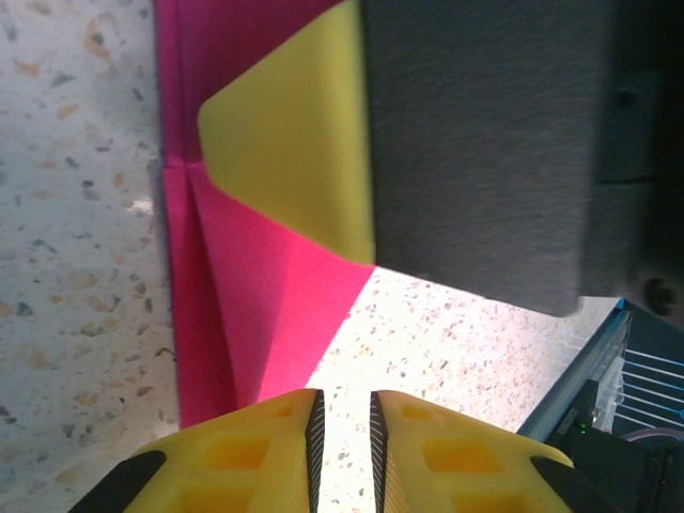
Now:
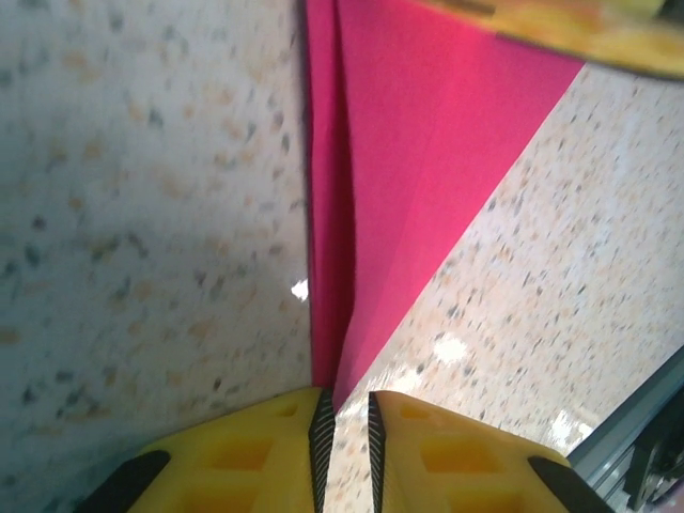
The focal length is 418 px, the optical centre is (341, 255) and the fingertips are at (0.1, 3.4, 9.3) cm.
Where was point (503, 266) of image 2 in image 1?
[366, 360]
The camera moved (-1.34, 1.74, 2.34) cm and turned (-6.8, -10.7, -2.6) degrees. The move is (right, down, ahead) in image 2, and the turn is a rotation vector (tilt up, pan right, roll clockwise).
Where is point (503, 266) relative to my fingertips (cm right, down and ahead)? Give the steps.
In image 1: (366, 360)
Lens distortion: small
Without the rotation = (366, 360) rotated by (6.8, 10.7, 2.6) degrees = (441, 313)
Disparity in x = 441 - 503 = -62 px
Pixels from centre = 441 - 341 = 100 px
Depth = (focal length * move right - pixels from centre * move ahead) / disparity = (418 * (-1.34) - 100 * 2.34) / (-62) = (-560.12 - 234) / (-62) = -794.12 / (-62) = 12.8 cm
Right of the camera = (x - centre x) * depth / focal length = (503 - 341) * 12.8 / 418 = 5.0 cm
Down from the camera = (y - centre y) * depth / focal length = (266 - 255) * 12.8 / 418 = 0.3 cm
From the fingertips = (right, down, depth) - fingertips = (5.0, 0.3, 12.8) - (0.1, 3.4, 9.3) = (4.9, -3.1, 3.5) cm
Is that point where the fingertips would close? no
